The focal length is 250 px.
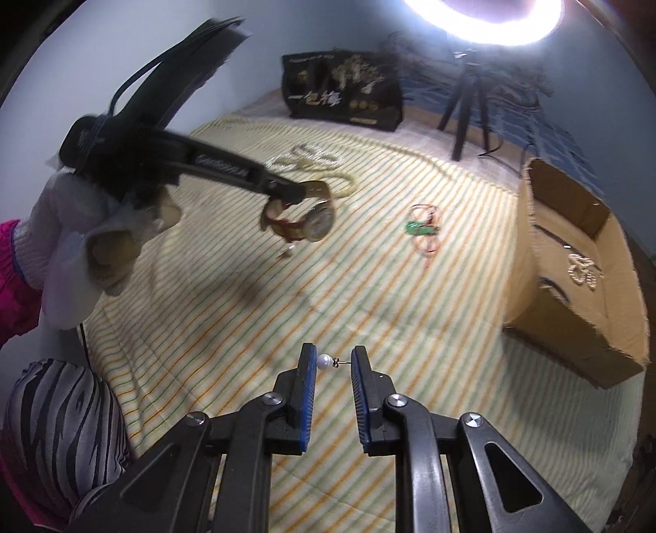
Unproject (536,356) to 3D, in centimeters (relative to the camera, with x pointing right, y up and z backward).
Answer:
(17.7, -6.1, -15.5)

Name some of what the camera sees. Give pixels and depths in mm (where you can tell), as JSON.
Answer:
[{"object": "ring light", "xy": [482, 24]}, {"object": "cardboard box", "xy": [574, 262]}, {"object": "pearl earring", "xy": [325, 361]}, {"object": "watch", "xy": [315, 223], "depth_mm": 176}]

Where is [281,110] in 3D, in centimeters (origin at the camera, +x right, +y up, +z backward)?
(-11.2, 40.6, -47.6)

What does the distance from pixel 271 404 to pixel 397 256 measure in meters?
0.178

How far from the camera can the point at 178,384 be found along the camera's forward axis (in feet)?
0.549

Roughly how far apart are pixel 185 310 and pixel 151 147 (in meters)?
0.160

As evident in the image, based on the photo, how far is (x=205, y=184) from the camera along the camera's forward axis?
1.027 ft

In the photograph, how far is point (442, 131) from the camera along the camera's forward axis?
388 millimetres

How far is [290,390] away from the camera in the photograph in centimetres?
8.4

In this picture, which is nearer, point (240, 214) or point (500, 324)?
point (500, 324)

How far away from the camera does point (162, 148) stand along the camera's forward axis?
0.084 meters

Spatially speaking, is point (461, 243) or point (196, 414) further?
point (461, 243)

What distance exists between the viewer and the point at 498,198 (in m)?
0.267

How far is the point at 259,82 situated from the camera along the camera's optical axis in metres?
0.513

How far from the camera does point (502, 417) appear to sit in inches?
5.30

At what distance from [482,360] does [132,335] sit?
31.9 centimetres

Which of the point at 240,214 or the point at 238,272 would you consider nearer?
the point at 238,272

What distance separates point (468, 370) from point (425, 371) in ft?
0.115
